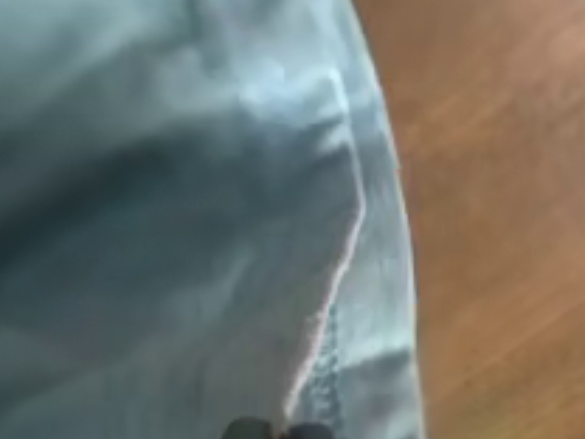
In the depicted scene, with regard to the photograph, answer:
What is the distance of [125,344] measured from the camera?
0.199 meters

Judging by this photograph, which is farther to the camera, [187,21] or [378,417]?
[378,417]

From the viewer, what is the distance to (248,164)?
0.183m

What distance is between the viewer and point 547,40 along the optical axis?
176 mm

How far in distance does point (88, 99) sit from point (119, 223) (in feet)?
0.091

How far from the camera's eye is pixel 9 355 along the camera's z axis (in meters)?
0.203

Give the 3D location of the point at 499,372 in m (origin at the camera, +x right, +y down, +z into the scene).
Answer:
(0.050, 0.036, 0.225)

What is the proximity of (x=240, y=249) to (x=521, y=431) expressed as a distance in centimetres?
9.5

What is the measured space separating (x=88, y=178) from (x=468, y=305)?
9.0 centimetres

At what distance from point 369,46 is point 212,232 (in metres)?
0.050

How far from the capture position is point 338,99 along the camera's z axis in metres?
0.175

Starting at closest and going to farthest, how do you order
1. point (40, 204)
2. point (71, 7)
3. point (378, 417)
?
point (71, 7), point (40, 204), point (378, 417)

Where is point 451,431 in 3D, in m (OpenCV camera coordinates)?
(0.040, 0.053, 0.235)

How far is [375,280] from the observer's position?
19.9 centimetres

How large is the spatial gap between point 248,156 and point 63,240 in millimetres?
44

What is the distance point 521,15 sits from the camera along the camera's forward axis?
6.82 inches

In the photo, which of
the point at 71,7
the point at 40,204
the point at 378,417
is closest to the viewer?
the point at 71,7

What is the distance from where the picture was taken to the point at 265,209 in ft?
0.612

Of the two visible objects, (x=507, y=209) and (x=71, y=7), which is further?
(x=507, y=209)

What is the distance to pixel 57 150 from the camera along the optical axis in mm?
182

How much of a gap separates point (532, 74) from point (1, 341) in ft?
0.415

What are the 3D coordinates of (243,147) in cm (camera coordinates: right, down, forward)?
(-1.0, -1.4, 18.1)
